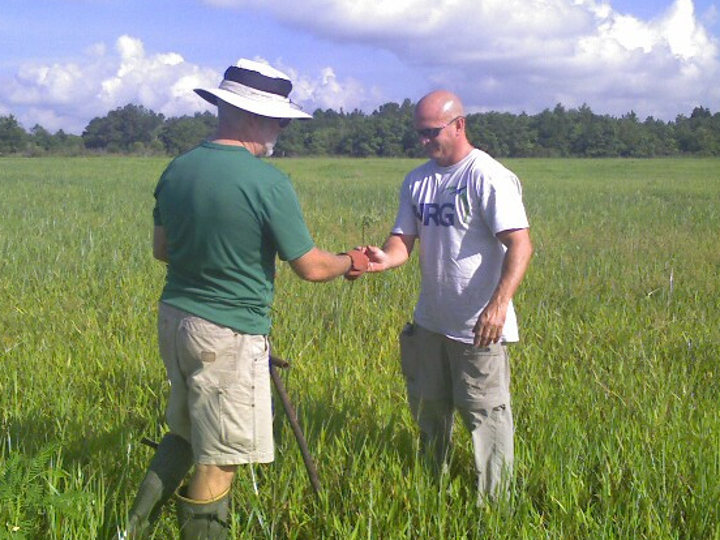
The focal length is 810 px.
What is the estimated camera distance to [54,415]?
392cm

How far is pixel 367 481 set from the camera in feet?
10.8

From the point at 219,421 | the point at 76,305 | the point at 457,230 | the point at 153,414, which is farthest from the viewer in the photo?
the point at 76,305

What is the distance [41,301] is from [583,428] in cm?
450

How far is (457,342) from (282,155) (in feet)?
225

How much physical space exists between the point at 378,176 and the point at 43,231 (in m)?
23.8

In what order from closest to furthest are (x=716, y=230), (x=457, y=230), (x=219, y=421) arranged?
(x=219, y=421) < (x=457, y=230) < (x=716, y=230)

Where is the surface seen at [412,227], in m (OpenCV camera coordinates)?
(0.24, -0.19, 3.65)

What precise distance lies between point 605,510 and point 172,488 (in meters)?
1.60

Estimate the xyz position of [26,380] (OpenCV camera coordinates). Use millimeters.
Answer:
(-1801, 596, 4361)

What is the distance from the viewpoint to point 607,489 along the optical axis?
302 centimetres

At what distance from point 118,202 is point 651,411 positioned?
574 inches

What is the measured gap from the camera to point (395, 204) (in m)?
17.5

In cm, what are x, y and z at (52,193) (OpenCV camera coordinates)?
(-744, -185, 1951)

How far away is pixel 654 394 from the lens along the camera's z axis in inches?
172

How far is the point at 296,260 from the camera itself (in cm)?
263

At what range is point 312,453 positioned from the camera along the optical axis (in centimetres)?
358

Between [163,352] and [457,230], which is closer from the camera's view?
[163,352]

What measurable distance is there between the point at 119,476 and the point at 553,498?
1776mm

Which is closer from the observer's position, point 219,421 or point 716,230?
point 219,421

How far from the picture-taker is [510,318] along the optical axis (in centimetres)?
328

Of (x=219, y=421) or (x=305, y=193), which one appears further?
(x=305, y=193)

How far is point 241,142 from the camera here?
2579 millimetres
